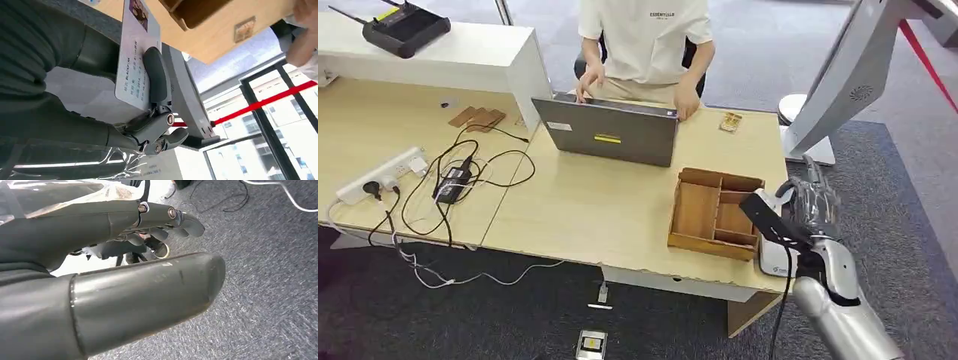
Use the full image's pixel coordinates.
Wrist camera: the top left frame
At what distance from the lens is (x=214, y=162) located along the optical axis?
3911mm

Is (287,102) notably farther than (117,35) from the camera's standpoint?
Yes

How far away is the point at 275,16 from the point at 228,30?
14.7 cm

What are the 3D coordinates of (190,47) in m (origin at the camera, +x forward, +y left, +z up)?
(0.490, -0.096, 0.132)

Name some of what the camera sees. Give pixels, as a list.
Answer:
- card [136, 56]

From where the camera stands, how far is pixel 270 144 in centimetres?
304.0

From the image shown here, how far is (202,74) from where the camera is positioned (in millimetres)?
2987

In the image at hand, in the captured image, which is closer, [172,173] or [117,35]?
[117,35]

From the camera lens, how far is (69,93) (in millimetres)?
2167

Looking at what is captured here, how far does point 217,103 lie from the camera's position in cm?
419.2

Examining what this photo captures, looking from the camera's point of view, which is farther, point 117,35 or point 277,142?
point 277,142

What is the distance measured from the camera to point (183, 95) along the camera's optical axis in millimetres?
1319

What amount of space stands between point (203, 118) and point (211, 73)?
190.6cm

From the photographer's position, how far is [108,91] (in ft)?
7.953

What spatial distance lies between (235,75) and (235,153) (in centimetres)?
177.7

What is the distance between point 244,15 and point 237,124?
150.49 inches

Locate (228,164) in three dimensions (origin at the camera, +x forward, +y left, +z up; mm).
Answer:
(3692, -1588, -1690)

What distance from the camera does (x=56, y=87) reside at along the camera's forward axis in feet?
6.411
